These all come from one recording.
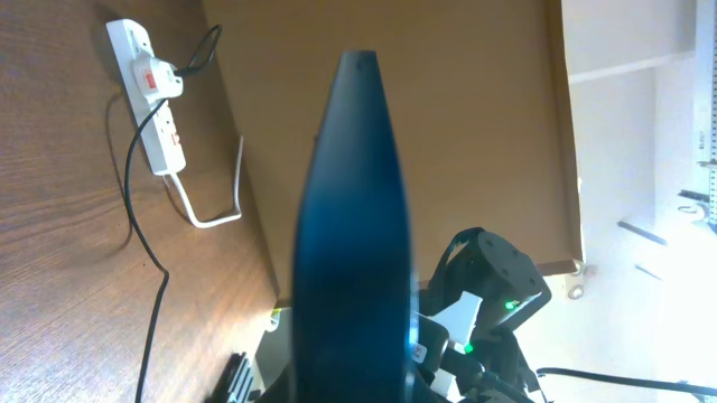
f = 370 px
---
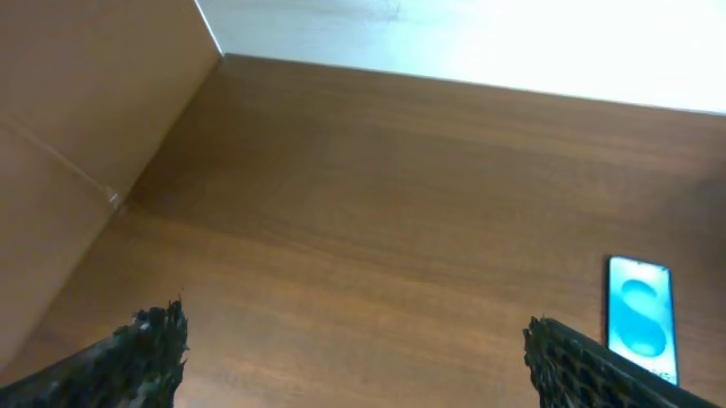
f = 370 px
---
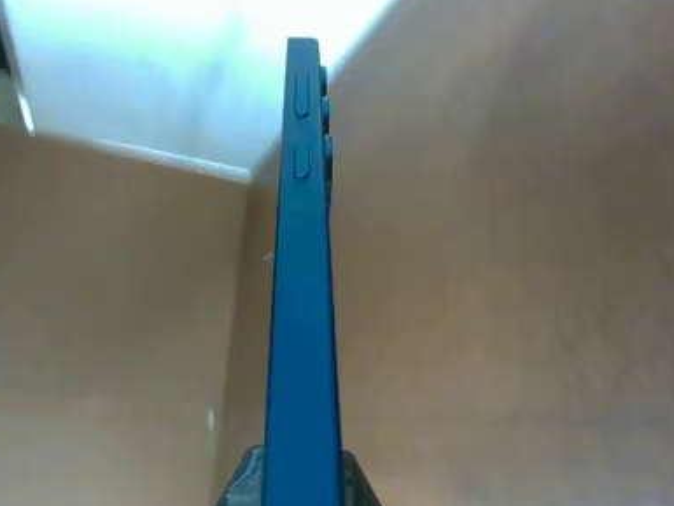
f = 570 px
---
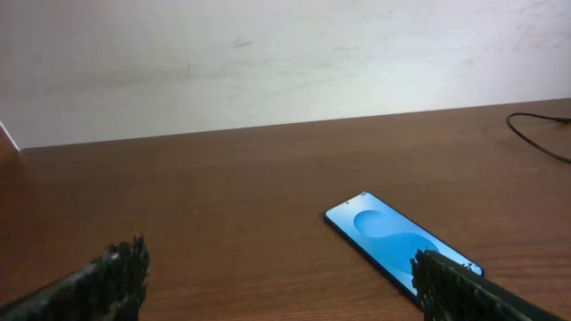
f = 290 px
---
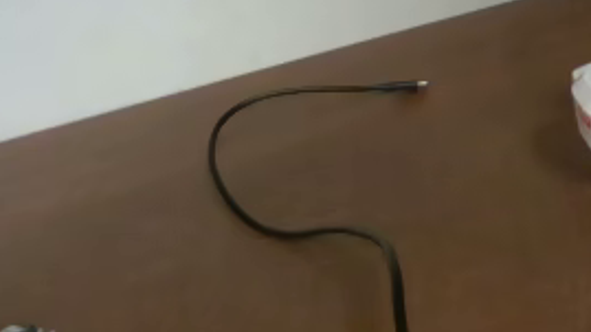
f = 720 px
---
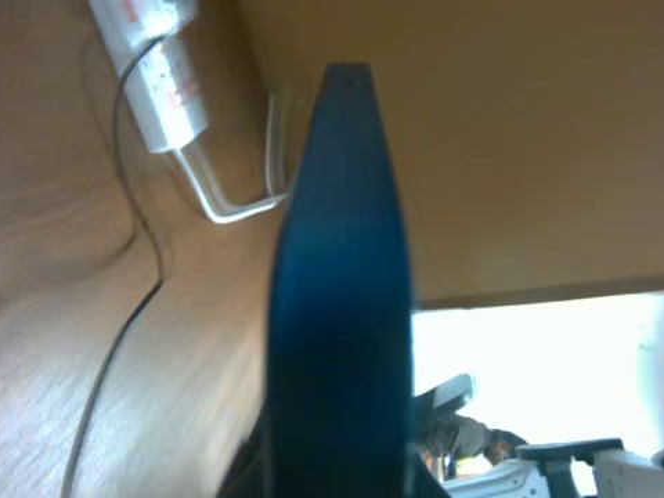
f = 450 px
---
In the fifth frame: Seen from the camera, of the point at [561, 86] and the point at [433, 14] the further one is the point at [433, 14].
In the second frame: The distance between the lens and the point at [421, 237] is 0.567 m.
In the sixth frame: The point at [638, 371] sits 2.044 m from the camera.
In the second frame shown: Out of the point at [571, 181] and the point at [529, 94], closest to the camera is the point at [571, 181].
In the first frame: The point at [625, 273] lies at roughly 2.613 m from the camera.
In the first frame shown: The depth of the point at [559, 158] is 0.818 m.
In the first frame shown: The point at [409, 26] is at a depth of 0.818 m.
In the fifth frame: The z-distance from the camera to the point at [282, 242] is 0.421 m.
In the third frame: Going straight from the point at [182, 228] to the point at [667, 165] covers 0.814 m.
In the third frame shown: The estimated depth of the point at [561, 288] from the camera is 0.284 m.
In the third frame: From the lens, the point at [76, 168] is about 0.909 m away.
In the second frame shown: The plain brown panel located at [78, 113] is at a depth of 0.551 m.
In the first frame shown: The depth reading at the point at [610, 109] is 2.440 m.
